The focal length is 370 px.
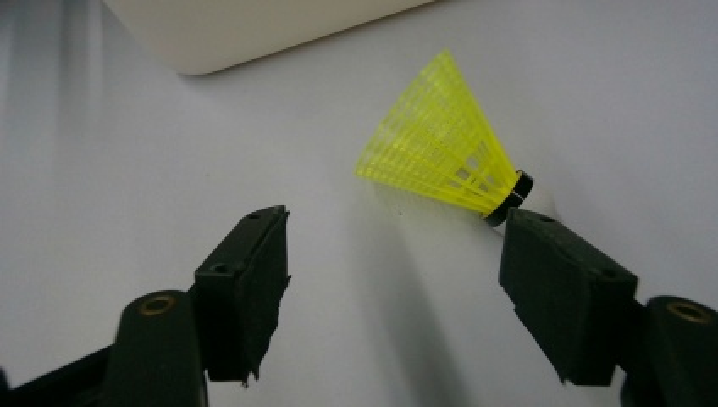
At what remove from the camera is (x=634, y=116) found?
0.184m

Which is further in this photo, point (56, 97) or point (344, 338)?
point (56, 97)

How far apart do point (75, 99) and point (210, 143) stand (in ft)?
0.357

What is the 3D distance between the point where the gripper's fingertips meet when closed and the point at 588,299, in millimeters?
57

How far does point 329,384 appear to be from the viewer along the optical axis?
0.147 m

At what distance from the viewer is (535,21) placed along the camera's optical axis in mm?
218

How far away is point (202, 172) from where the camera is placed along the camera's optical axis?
199mm

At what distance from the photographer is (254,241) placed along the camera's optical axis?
0.078m

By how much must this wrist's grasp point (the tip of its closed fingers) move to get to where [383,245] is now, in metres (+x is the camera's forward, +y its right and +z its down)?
(0.057, 0.003, 0.013)

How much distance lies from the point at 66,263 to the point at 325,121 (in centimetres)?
15.2

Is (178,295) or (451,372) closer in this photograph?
(178,295)

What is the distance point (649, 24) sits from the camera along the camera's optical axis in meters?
0.207

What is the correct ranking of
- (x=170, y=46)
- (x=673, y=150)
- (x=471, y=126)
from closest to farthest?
(x=471, y=126), (x=673, y=150), (x=170, y=46)

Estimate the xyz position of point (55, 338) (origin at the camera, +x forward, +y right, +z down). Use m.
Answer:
(0.170, -0.141, 0.063)

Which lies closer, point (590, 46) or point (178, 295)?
point (178, 295)

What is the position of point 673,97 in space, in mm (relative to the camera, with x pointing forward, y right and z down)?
(186, 160, -54)

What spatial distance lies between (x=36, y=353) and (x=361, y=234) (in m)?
0.158

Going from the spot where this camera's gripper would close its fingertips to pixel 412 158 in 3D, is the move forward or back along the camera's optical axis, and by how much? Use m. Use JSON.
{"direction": "forward", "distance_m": 0.036}

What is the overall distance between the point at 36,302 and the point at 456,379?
0.199m

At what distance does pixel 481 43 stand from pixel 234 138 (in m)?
0.153

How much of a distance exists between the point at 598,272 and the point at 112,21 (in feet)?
1.086

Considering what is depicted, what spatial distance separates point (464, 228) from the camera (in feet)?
0.555

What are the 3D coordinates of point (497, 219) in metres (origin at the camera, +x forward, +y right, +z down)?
(0.153, 0.058, 0.007)

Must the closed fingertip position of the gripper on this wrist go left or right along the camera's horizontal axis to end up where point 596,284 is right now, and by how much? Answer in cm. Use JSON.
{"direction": "right", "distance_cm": 3.4}

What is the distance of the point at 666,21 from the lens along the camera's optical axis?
0.680 ft

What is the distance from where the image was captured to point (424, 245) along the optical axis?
167 mm

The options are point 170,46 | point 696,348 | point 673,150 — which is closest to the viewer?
point 696,348
